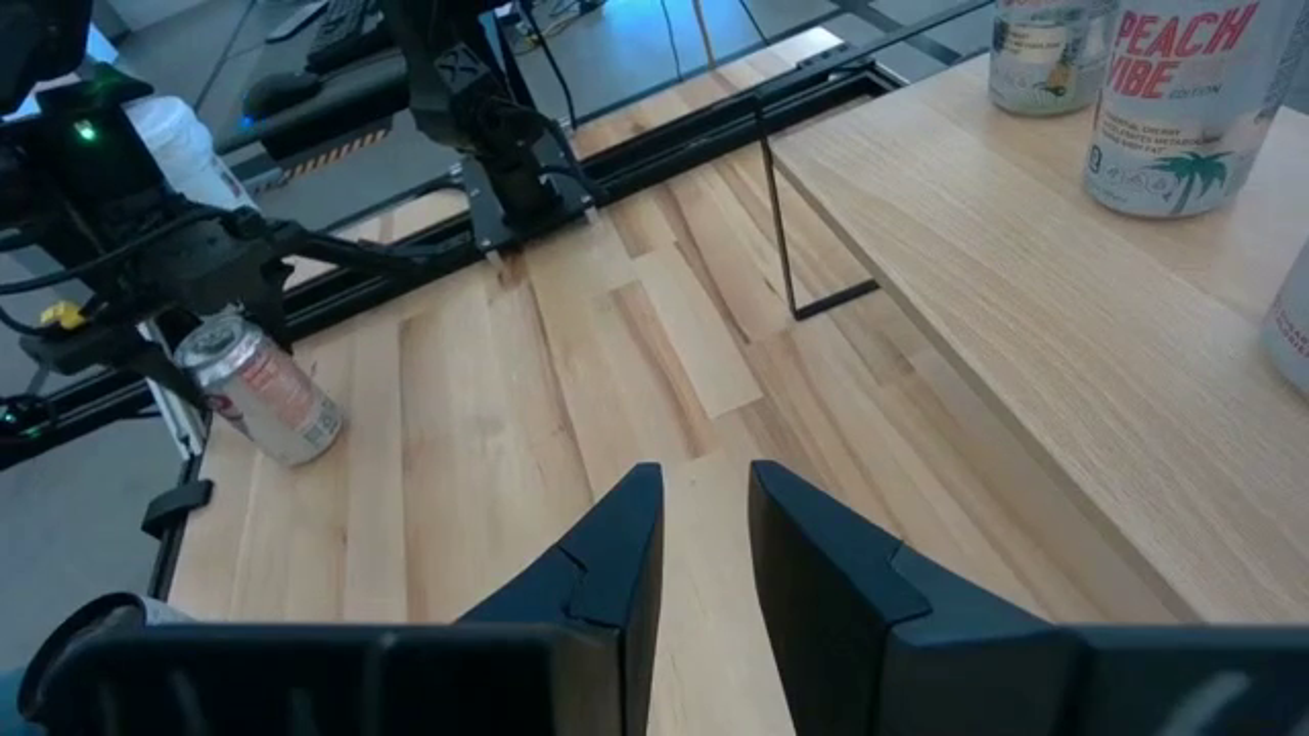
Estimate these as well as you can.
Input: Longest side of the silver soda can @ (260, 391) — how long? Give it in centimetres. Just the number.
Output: 12.9
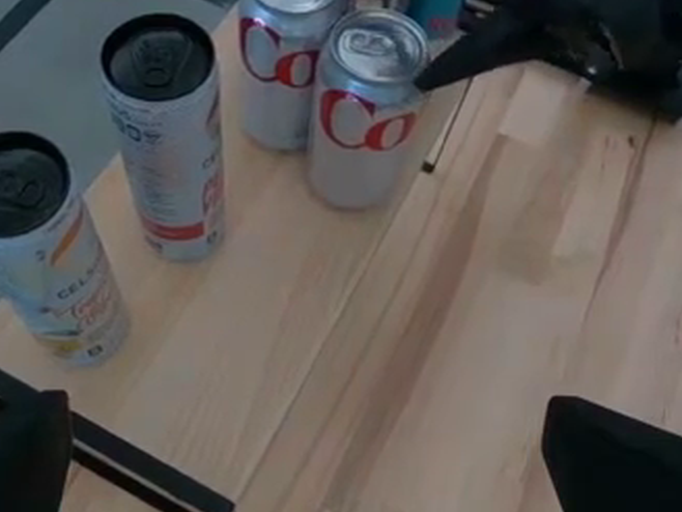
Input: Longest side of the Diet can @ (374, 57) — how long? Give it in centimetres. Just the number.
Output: 12.7
